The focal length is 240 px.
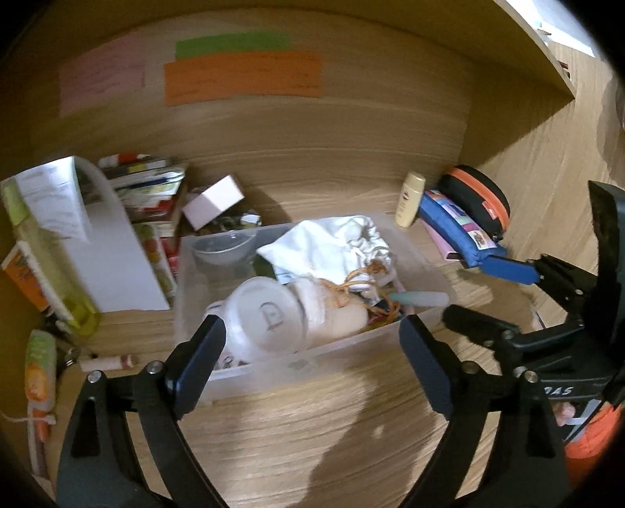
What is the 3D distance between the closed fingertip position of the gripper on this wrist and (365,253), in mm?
86

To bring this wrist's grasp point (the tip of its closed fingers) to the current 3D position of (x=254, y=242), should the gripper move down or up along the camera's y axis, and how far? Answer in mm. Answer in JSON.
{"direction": "up", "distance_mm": 46}

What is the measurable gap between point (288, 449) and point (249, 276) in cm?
21.1

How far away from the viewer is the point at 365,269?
0.190 meters

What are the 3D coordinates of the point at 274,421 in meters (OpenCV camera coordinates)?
(-0.033, 0.150, 0.174)

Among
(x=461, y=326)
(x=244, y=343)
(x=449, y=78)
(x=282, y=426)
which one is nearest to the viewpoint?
(x=461, y=326)

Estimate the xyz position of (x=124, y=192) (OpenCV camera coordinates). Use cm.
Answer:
(-19.2, -6.1, 18.4)

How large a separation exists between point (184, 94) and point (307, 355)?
0.315m

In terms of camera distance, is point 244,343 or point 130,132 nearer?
point 244,343

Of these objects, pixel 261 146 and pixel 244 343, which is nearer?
pixel 244 343

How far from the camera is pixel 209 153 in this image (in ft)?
0.925

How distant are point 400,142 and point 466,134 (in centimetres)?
16.9

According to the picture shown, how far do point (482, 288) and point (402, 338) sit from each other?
307 mm

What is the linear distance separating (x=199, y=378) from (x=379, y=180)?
1.316 ft

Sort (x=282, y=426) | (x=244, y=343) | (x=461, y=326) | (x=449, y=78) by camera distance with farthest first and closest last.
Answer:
1. (x=449, y=78)
2. (x=282, y=426)
3. (x=244, y=343)
4. (x=461, y=326)

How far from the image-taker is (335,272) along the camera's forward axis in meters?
0.203

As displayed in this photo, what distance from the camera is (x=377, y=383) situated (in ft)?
0.679

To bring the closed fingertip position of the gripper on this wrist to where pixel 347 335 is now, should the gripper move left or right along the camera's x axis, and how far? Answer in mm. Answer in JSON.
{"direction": "right", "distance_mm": 29}

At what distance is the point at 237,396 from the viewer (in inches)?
7.37

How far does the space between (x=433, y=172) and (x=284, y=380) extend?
0.444m

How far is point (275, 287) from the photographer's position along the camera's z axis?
18.6 cm

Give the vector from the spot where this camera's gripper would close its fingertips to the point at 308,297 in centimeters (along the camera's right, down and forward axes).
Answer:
(-0.3, 0.0, 5.5)

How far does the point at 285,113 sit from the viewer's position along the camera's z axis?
0.281 metres

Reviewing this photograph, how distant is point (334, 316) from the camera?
186 mm

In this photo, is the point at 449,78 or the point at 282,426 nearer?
the point at 282,426

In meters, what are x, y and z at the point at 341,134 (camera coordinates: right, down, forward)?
(0.045, -0.176, 0.324)

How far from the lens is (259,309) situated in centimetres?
16.5
